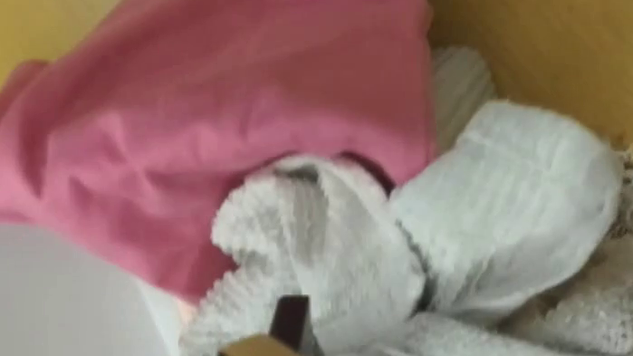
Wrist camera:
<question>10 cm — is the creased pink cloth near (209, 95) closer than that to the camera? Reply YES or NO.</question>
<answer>NO</answer>
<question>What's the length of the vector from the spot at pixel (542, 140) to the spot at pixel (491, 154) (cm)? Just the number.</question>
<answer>1.4</answer>
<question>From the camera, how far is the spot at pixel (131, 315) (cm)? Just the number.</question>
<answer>47.4</answer>
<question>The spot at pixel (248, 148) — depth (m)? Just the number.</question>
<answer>0.200</answer>
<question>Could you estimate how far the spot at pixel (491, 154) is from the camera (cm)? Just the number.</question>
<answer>18.5</answer>
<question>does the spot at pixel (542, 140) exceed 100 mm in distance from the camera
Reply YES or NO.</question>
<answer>YES</answer>
